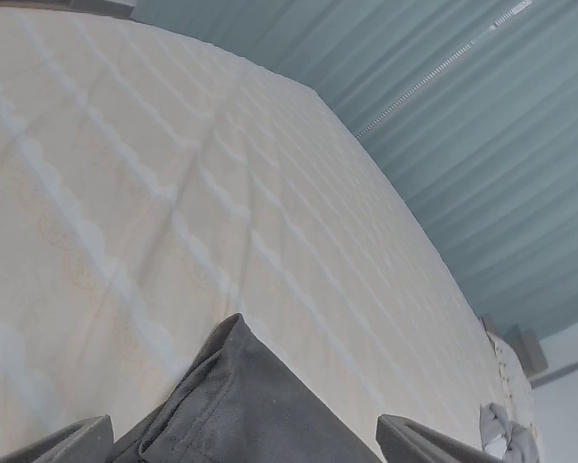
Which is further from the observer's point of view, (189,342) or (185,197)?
(185,197)

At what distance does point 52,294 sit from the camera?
11.5 cm

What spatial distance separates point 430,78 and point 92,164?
1.523 m

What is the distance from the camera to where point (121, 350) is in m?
0.128

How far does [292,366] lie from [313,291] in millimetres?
101

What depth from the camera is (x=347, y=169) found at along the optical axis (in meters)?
0.754

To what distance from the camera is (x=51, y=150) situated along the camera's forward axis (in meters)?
0.164

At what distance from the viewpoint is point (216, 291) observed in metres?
0.207

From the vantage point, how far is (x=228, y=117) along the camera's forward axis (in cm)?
40.4

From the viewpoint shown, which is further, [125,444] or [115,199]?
[115,199]

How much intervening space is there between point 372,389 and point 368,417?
3.7cm

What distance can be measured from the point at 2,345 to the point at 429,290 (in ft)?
2.706

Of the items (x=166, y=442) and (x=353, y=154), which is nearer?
(x=166, y=442)

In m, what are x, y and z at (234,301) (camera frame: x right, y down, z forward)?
(-0.042, 0.054, 0.216)

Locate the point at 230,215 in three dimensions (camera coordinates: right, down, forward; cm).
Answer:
(-5.6, -1.6, 27.3)

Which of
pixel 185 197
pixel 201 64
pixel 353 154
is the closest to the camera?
pixel 185 197

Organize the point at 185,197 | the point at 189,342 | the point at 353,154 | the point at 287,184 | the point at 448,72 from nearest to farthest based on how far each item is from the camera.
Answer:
the point at 189,342 → the point at 185,197 → the point at 287,184 → the point at 353,154 → the point at 448,72

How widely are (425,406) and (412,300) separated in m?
0.231

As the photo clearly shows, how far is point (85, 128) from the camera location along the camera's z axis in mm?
201

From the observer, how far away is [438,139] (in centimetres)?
135.0

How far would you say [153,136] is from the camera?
25.8 centimetres

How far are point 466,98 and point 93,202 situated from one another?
158.5 centimetres

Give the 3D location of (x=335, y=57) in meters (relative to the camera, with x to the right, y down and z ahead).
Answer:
(0.250, -0.873, 1.359)
